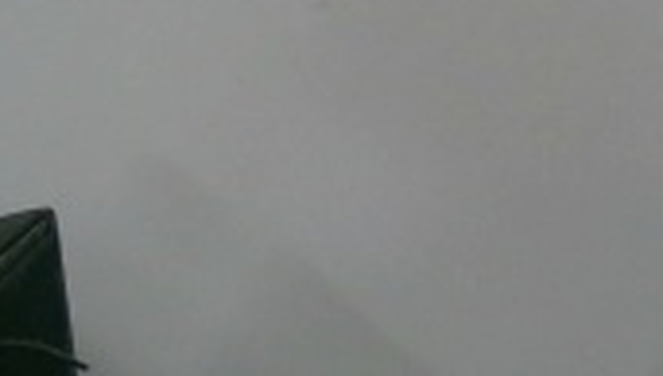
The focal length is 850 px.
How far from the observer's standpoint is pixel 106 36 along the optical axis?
0.143 m

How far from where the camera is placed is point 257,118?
13.2 centimetres

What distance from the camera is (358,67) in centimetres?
13.3

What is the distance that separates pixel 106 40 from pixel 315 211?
48 millimetres

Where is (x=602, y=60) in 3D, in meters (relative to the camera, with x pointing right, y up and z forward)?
(0.042, 0.020, 0.126)

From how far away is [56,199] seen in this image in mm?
132

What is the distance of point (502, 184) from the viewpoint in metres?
0.121

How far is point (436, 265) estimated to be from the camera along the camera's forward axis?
118 mm

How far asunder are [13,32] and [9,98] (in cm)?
1.3

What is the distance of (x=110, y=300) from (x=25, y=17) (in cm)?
5.5

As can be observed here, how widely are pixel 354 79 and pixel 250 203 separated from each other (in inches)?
1.00

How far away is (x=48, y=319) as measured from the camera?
0.087 m

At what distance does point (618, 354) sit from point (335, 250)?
0.136ft

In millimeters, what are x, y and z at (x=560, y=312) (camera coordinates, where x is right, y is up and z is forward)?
(31, -17, 112)

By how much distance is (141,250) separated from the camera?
12.6 cm

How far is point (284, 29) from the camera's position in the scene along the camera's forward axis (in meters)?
0.138

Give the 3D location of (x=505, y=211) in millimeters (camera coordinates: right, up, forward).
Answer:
(25, -3, 119)
